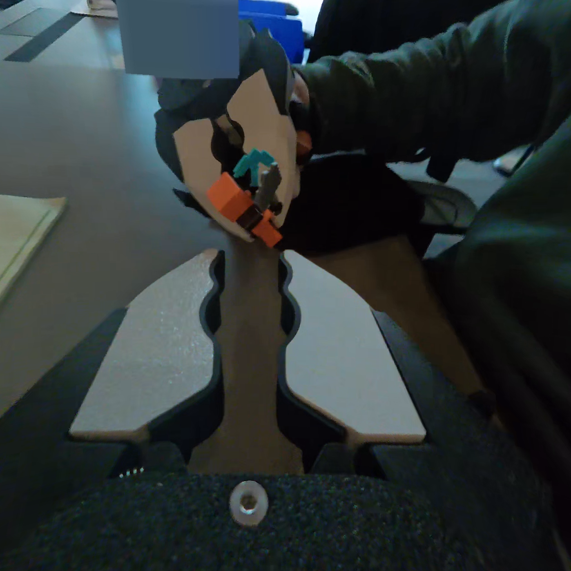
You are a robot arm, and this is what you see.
Need depth of the spot at pixel x=527, y=222 from the camera. Tell me briefly.
Answer: 25.1 cm, roughly.
If I drew a straight line from the spot at pixel x=0, y=366 to the spot at pixel x=333, y=402, how long would it be? Tell me briefly.
Answer: About 22.9 cm.
ok so the spot at pixel x=333, y=402 and the spot at pixel x=556, y=534, which one is further away from the camera in this shot
Tell me briefly.
Answer: It's the spot at pixel x=556, y=534.
Quick one: depth of the spot at pixel x=382, y=249? Tell me briefly.
Answer: It's about 32.5 cm away.
I want to know how far the spot at pixel x=68, y=401 is from the camera. Tell me briefly.
Answer: About 6.4 cm from the camera.
Tell me the distance between the spot at pixel x=68, y=401 and the spot at pixel x=527, y=222. Tell me briefly.
Answer: Estimated: 29.2 cm.
